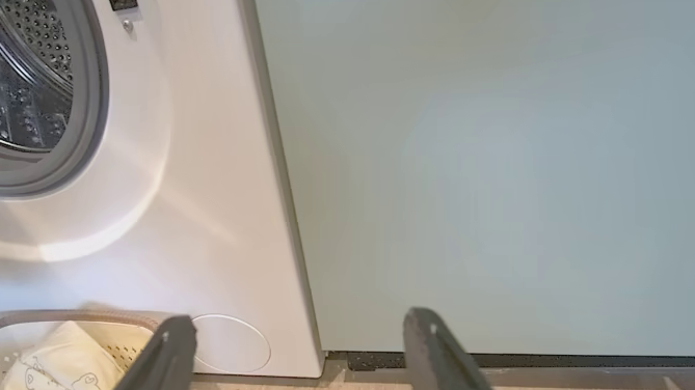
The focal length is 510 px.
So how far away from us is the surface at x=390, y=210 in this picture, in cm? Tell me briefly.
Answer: The surface at x=390, y=210 has a depth from the camera of 47.2 centimeters.
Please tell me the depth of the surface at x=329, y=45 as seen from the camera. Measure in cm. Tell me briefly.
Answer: The distance between the lens and the surface at x=329, y=45 is 39.6 centimeters.
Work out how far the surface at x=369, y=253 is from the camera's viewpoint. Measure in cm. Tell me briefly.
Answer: The surface at x=369, y=253 lies at roughly 50.1 centimeters from the camera.
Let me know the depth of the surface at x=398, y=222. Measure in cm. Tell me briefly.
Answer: Seen from the camera, the surface at x=398, y=222 lies at a depth of 47.8 centimeters.
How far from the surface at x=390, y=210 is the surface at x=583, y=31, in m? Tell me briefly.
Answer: Measured in 3D, the distance from the surface at x=583, y=31 to the surface at x=390, y=210 is 0.200 meters.
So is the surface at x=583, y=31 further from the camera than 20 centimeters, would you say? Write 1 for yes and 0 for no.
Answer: 1
